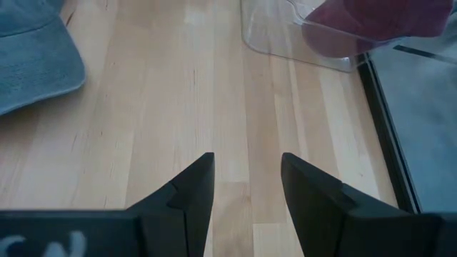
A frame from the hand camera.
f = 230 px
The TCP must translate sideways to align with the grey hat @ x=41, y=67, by 7.6 in left.
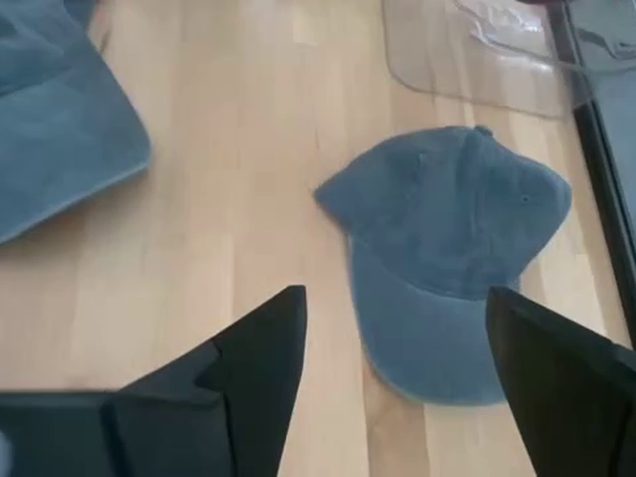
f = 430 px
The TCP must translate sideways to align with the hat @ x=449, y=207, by 2.1 in right.
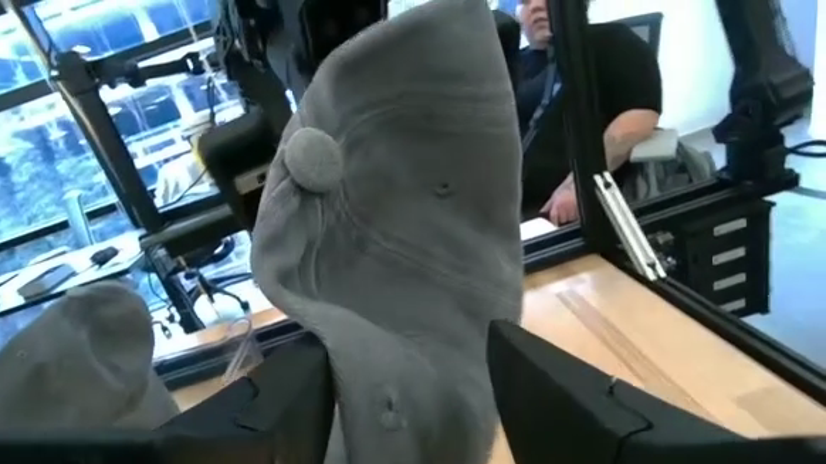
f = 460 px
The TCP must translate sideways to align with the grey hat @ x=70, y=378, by 11.8 in left.
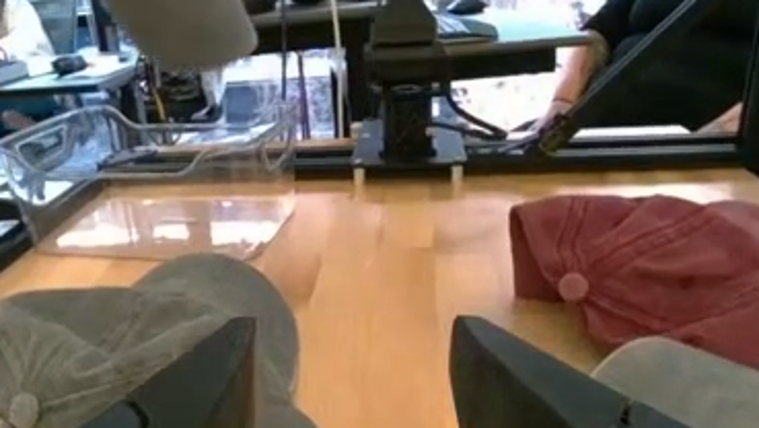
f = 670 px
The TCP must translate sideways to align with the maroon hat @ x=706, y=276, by 8.8 in right.
